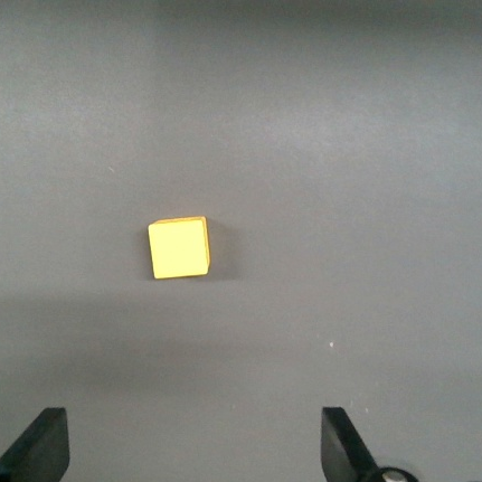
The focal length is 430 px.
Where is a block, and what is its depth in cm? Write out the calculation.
Location: (178, 239)
Endpoints: (177, 218), (182, 276)
Size in pixels = sqrt((182 - 177)^2 + (276 - 218)^2) = 58 px
Actual size ≈ 5.4 cm
Depth = focal length * actual size / size in pixels = 430 * 5.4 / 58 = 40.0 cm
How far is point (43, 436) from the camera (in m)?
0.13
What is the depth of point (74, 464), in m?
0.49
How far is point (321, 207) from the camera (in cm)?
43.6
